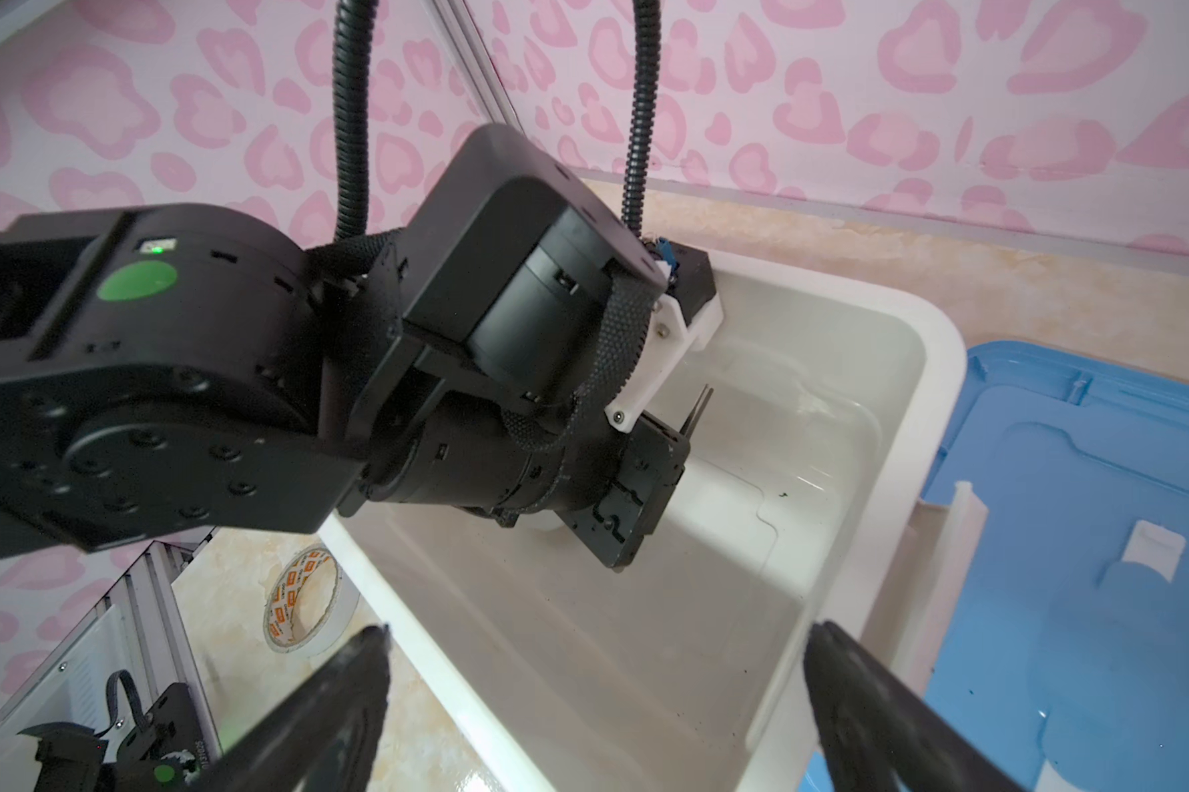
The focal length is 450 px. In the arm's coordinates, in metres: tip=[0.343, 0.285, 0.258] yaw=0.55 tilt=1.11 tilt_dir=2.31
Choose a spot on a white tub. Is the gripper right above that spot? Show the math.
White tub: at (766, 560)
Spot straight below the gripper: (730, 701)
Error right in the image: about 0.039 m
Error up in the image: about 0.078 m
Image right, in the arm's axes = (cos(yaw), sin(yaw)) = (cos(0.55), sin(0.55)) = (0.853, 0.523)
Image up, in the arm's axes = (-sin(yaw), cos(yaw)) = (-0.523, 0.853)
Move = error right * image right + error up * image up = 0.039 * (0.853, 0.523) + 0.078 * (-0.523, 0.853) = (-0.008, 0.087) m
Goal = tip + move = (0.343, 0.285) + (-0.008, 0.087) = (0.335, 0.372) m
Length of the move = sqrt((-0.008)^2 + 0.087^2) = 0.087 m
Lined up (within 0.02 m)? 0.087 >= 0.02, so no
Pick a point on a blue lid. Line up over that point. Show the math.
Blue lid: at (1086, 670)
Spot straight below the gripper: (730, 701)
Error right in the image: about 0.185 m
Error up in the image: about 0.009 m
Image right, in the arm's axes = (cos(yaw), sin(yaw)) = (cos(0.55), sin(0.55)) = (0.853, 0.523)
Image up, in the arm's axes = (-sin(yaw), cos(yaw)) = (-0.523, 0.853)
Move = error right * image right + error up * image up = 0.185 * (0.853, 0.523) + 0.009 * (-0.523, 0.853) = (0.153, 0.104) m
Goal = tip + move = (0.343, 0.285) + (0.153, 0.104) = (0.496, 0.389) m
Length of the move = sqrt(0.153^2 + 0.104^2) = 0.185 m
Lined up already (within 0.02 m)? 0.185 >= 0.02, so no
